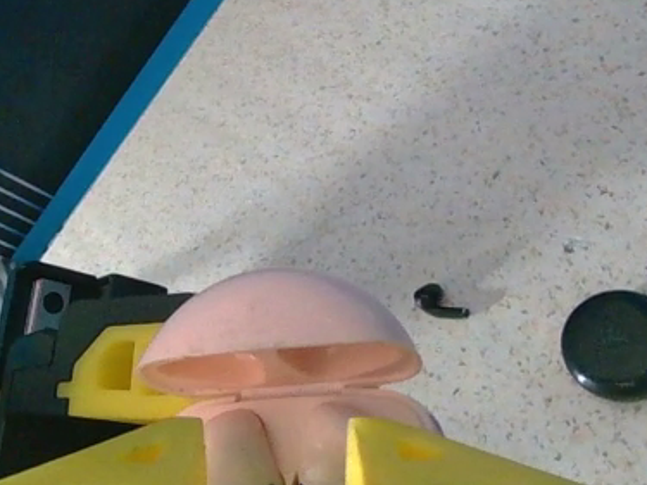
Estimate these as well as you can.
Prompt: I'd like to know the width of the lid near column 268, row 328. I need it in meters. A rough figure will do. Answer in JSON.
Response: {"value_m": 0.02}

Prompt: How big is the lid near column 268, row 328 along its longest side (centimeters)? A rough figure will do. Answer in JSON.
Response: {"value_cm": 4}

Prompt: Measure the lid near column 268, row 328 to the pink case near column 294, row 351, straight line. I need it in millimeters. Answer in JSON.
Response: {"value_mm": 7}

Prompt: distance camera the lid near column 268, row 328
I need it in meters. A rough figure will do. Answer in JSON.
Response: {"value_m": 0.10}

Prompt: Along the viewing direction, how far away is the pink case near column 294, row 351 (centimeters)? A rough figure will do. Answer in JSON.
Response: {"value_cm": 11}

